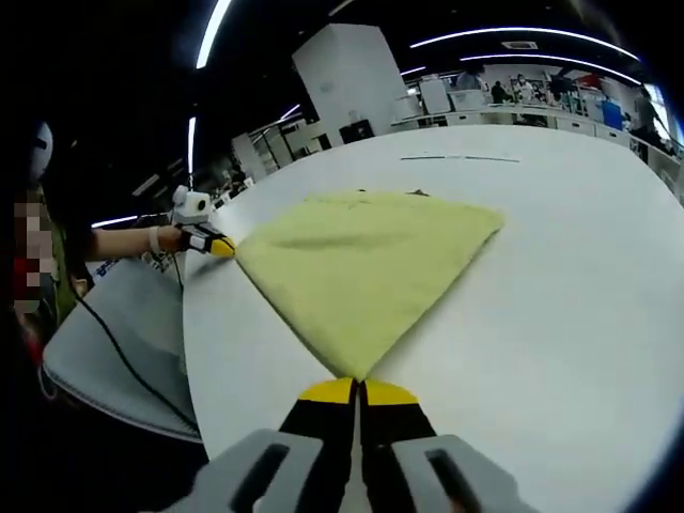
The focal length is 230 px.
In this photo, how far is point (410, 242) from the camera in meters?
0.190

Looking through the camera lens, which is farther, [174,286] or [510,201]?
[174,286]

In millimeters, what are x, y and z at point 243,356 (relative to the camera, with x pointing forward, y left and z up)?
(163, 93, -70)

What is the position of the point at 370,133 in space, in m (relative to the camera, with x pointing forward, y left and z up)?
(2.442, -0.199, 1.754)

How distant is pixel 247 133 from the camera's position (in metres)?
4.577

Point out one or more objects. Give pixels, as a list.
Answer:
- cable [120,353]

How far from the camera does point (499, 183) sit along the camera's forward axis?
9.62 inches

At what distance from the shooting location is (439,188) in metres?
0.284

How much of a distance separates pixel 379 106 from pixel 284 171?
2064 mm

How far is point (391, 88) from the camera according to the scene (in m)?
2.388

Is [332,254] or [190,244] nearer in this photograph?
[332,254]

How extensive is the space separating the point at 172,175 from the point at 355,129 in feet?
16.393

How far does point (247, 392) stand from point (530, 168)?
46.2cm

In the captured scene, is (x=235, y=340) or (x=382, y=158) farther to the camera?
(x=382, y=158)

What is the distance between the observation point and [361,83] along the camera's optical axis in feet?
7.018

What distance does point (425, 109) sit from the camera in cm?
192.0

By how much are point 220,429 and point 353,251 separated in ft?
0.625

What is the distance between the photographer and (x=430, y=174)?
340mm
